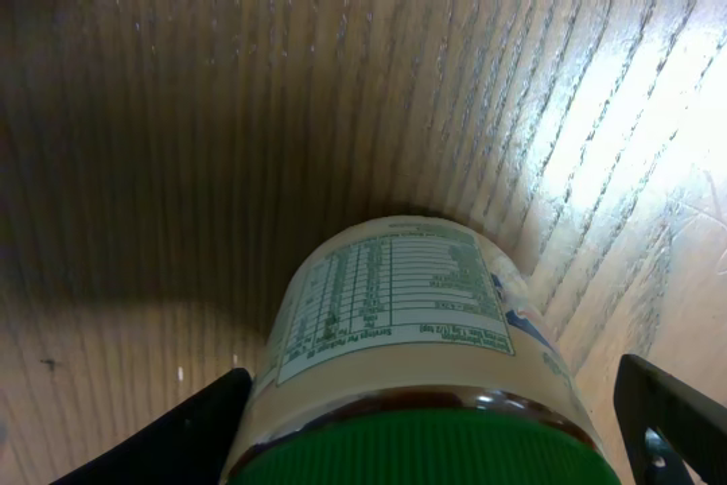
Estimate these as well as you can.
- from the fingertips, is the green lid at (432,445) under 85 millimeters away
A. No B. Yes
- B. Yes
